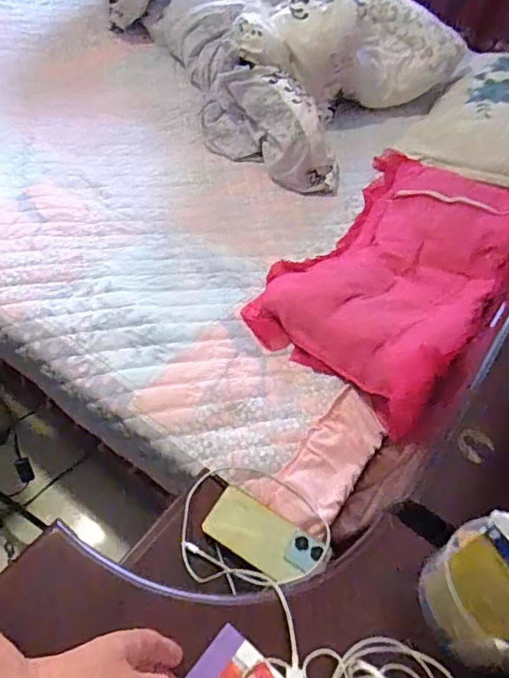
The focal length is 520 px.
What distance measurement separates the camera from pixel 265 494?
0.791 m

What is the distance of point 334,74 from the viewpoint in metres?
1.361

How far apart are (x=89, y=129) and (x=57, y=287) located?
62.3 cm

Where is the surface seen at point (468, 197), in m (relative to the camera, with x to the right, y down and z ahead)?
(0.465, -0.309, 1.157)

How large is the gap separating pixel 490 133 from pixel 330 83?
425mm

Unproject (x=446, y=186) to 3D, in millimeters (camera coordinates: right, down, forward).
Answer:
(437, -349, 1207)

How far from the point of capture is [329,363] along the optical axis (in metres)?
0.926

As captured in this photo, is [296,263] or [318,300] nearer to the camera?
[318,300]

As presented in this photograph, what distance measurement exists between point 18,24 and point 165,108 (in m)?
0.715

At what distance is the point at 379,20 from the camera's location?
4.885 feet

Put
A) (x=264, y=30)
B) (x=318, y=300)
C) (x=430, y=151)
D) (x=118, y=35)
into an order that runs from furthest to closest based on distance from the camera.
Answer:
(x=118, y=35)
(x=430, y=151)
(x=264, y=30)
(x=318, y=300)

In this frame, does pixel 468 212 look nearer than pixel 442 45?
Yes

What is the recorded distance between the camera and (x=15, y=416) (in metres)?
1.285

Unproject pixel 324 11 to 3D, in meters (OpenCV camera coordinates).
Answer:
(0.176, -0.824, 1.305)

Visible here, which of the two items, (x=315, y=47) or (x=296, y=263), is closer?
(x=296, y=263)

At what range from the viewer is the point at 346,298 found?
966mm

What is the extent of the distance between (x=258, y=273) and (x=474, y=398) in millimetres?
497

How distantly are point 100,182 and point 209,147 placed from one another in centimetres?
31.7

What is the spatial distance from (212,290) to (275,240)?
0.215 metres

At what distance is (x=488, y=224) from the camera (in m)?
1.067

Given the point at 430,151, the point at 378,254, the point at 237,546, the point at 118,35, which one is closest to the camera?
the point at 237,546

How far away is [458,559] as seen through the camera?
41.2 cm

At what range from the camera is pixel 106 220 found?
1.159 meters
